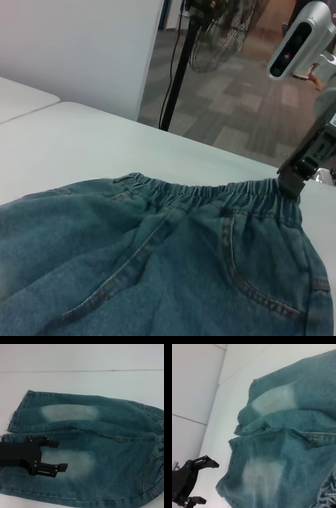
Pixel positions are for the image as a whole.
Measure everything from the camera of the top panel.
- Tell me the distance from the viewpoint to the spot at pixel [213, 83].
- 433.6cm
- Please tell me whether the spot at pixel [68, 299] or the fan stand near [184, 62] is farther from the camera.
- the fan stand near [184, 62]
- What's the depth of the spot at pixel [241, 300] in this frame?
- 37.7cm
- The spot at pixel [150, 147] closer than 130cm to the lens? Return a boolean.
- true
- Which is the far one, the spot at pixel [208, 299] or the spot at pixel [204, 118]?
- the spot at pixel [204, 118]
- Find the depth of the spot at pixel [275, 147].
- 289.4cm
- How far off is the spot at pixel [241, 300] from the fan stand near [184, 62]?
- 132.7cm
